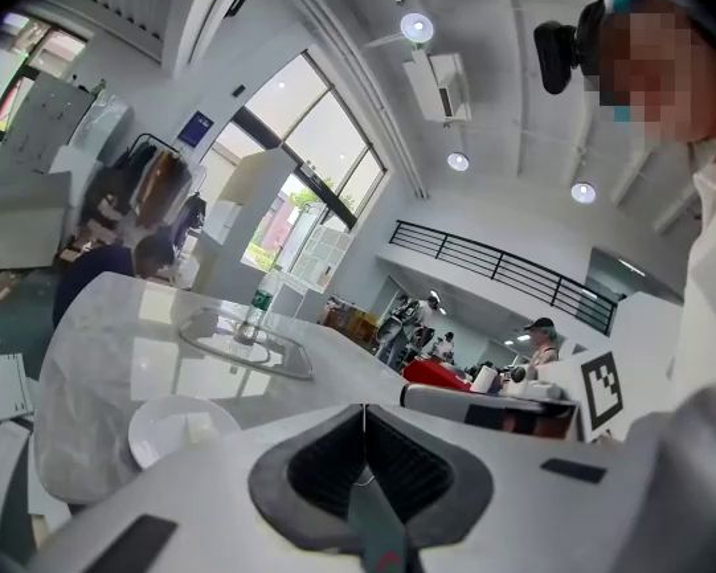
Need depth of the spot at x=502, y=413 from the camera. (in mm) Roughly 111 millimetres from the viewpoint.
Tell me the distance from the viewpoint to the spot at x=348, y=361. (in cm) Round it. 81 centimetres from the camera.
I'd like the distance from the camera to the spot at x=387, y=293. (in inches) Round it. About 269 inches from the camera.
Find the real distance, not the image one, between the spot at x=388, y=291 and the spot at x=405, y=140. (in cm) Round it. About 460 centimetres, straight-line.
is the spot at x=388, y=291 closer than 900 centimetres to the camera Yes
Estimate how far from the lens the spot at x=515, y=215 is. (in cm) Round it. The depth is 428 centimetres.
